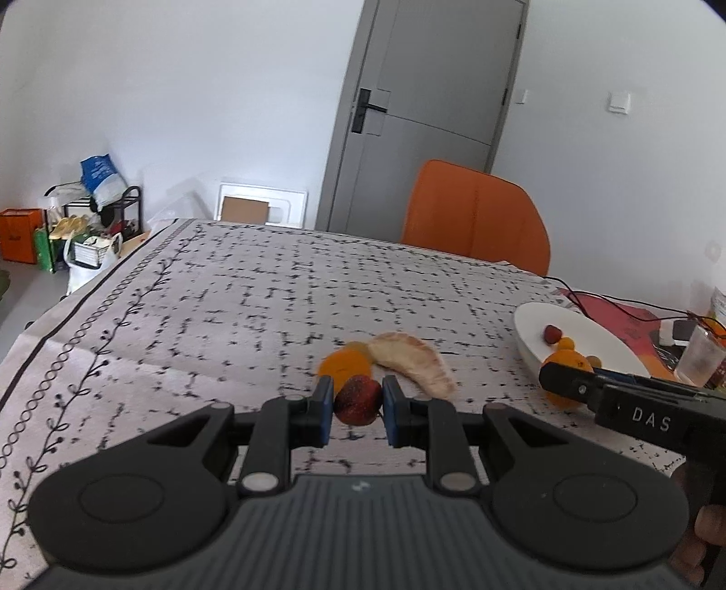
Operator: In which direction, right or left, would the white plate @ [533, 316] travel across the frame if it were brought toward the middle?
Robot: Left
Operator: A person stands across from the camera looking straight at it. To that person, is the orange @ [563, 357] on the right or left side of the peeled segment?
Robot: Left
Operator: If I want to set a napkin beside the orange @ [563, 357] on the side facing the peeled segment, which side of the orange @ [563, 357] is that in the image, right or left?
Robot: Left
